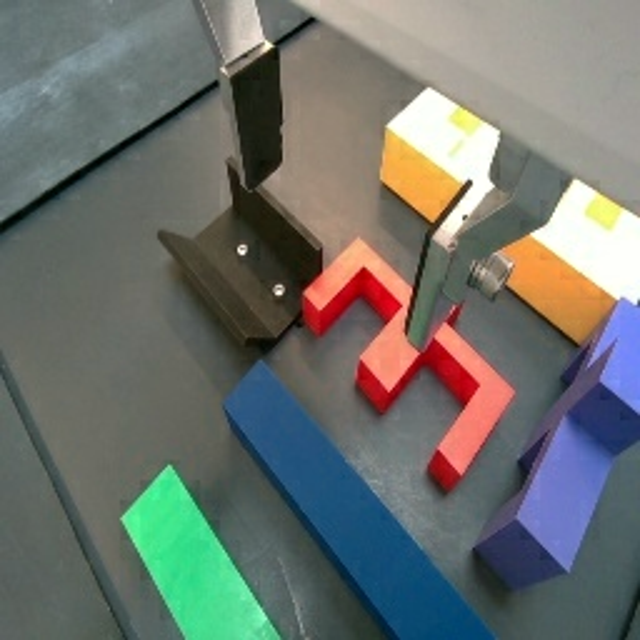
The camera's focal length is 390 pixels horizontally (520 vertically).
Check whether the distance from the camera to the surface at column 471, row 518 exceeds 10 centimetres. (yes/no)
Yes
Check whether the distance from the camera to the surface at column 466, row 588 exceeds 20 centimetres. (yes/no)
Yes
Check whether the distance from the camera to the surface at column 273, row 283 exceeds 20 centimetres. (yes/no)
Yes
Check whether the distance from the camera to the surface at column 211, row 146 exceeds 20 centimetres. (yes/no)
Yes
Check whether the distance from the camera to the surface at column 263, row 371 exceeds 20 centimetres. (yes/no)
Yes
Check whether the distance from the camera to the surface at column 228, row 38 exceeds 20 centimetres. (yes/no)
No
